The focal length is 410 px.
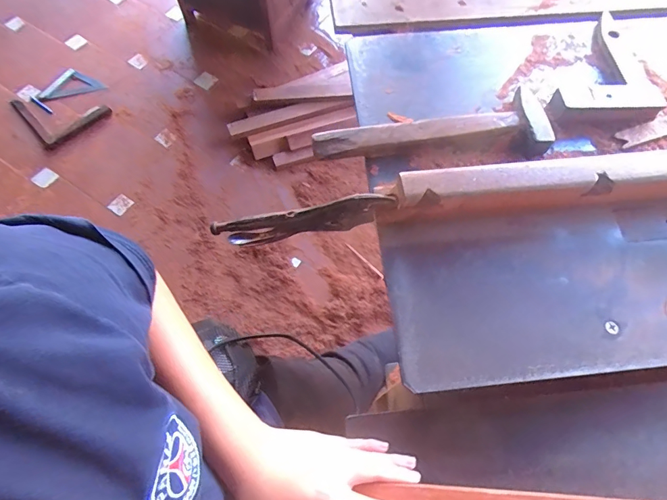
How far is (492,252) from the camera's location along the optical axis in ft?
1.50

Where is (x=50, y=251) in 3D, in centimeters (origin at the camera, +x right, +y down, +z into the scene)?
(-17.3, 0.1, 25.1)

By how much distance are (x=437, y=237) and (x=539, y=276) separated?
11.6 cm

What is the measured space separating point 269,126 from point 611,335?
1301 mm

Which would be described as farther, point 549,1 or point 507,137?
point 549,1

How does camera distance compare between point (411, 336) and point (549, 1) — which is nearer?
point (411, 336)

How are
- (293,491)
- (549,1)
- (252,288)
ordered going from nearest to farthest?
(293,491)
(549,1)
(252,288)

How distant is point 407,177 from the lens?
446mm

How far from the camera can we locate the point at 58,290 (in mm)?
213

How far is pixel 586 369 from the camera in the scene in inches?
15.78

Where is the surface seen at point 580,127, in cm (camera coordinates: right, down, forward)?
(31.7, -15.7, 52.6)

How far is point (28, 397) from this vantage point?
0.577 feet

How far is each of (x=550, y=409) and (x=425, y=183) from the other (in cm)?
26.9

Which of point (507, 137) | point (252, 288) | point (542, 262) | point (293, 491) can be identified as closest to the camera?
point (293, 491)

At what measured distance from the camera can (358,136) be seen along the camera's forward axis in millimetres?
500

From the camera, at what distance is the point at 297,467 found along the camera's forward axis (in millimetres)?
350

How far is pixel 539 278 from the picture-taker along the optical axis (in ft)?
1.46

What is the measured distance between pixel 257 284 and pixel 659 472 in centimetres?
106.3

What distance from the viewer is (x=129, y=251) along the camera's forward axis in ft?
1.10

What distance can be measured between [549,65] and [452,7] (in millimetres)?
179

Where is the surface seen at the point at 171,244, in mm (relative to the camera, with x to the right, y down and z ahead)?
(-508, -18, 1291)

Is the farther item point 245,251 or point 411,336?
point 245,251

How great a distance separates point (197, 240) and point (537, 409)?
3.843 feet
